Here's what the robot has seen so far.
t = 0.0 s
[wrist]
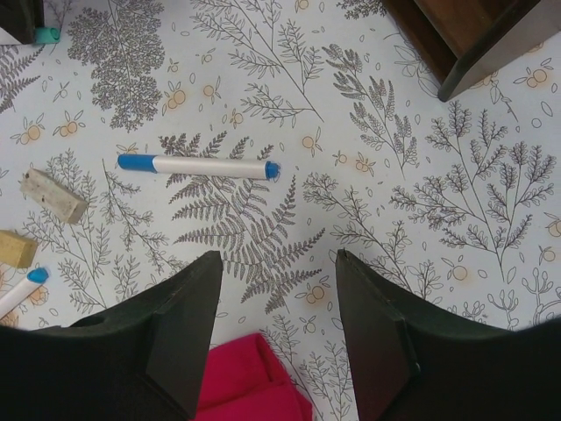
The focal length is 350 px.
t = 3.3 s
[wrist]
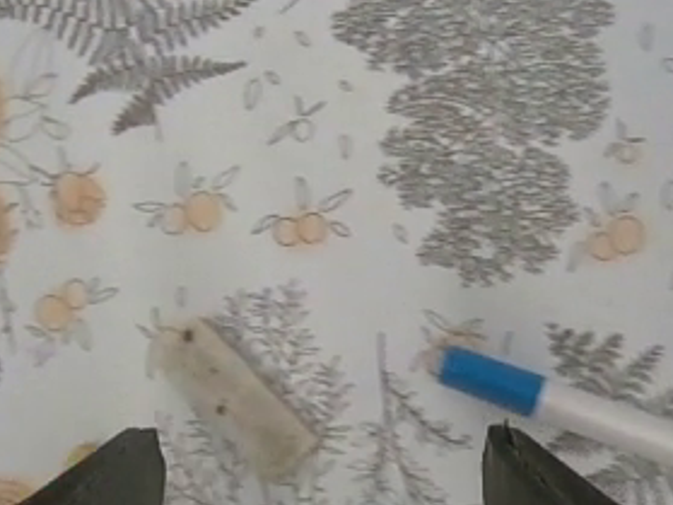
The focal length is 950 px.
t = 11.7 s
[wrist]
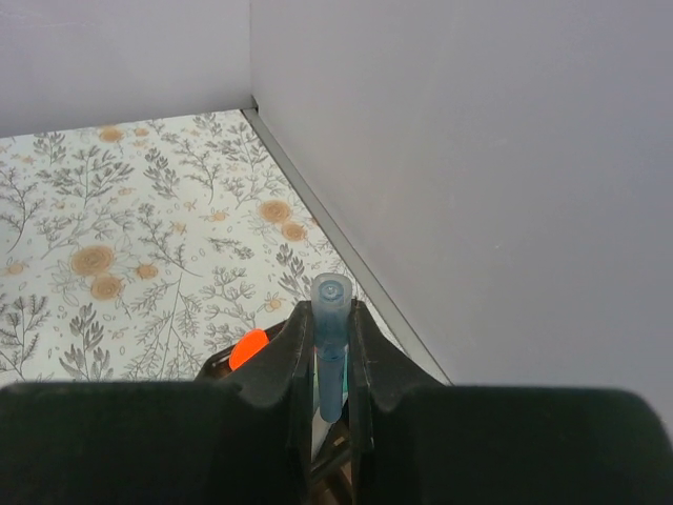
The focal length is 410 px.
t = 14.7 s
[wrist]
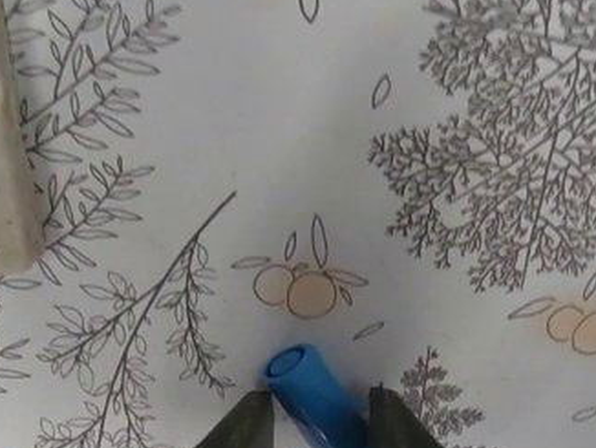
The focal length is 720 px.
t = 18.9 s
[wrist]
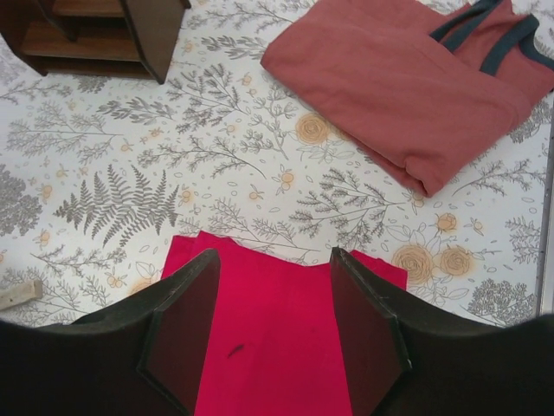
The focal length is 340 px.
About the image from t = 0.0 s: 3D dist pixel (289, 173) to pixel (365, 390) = 17.1 cm
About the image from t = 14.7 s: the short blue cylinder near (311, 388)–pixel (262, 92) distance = 5.7 cm
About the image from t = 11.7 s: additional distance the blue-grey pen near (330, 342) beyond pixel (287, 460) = 7.3 cm
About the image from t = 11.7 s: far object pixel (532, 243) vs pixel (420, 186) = pixel (420, 186)
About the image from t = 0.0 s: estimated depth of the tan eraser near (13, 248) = 26.5 cm
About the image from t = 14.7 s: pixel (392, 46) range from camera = 12.6 cm
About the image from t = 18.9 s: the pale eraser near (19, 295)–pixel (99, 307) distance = 9.2 cm
